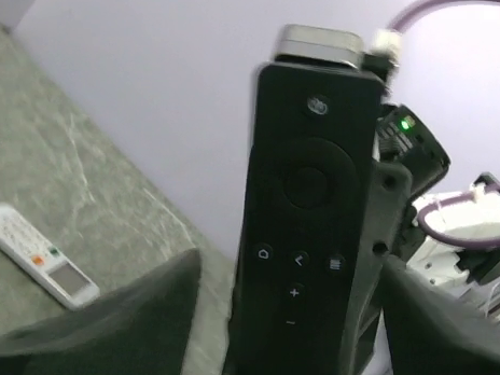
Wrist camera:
1. Image question: is the remote control at [318, 109] up or down from the white remote at [3, 225]?
Up
2. When the white remote at [3, 225] is moved over to the remote control at [318, 109], does it end up farther from the camera or closer to it?
Closer
3. To come in line with the gripper, should the white remote at [3, 225] be moved right or left in this photo?
Right
4. Imagine someone sliding the white remote at [3, 225] over to the remote control at [318, 109]. Right or left, in the image?
Right
